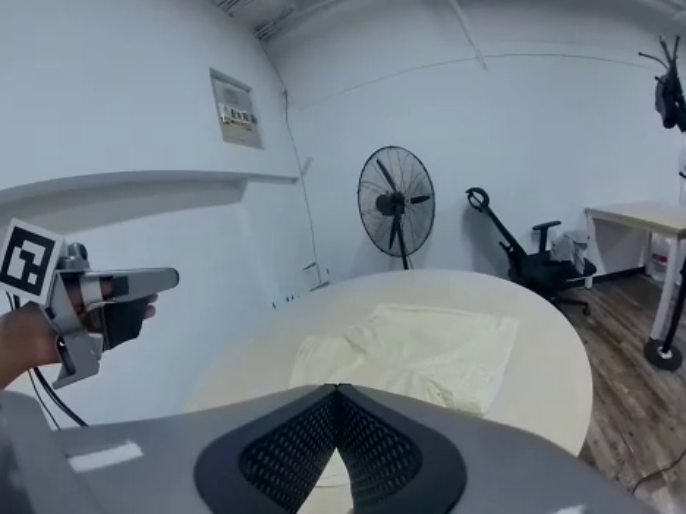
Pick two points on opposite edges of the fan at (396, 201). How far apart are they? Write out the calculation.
True size ≈ 76.0 cm
Opposite edges: (396, 147), (396, 255)
Size in the image = 255 - 147 = 108 px
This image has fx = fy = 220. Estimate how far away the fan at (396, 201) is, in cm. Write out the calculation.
Depth = focal length × true size / size in the image = 220 × 76.0 / 108 = 154.8 cm
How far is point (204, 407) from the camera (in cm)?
40.5
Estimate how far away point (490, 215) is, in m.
1.266
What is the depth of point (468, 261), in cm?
177.8
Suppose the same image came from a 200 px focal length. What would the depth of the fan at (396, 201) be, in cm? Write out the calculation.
Depth = focal length × true size / size in the image = 200 × 76.0 / 108 = 140.7 cm
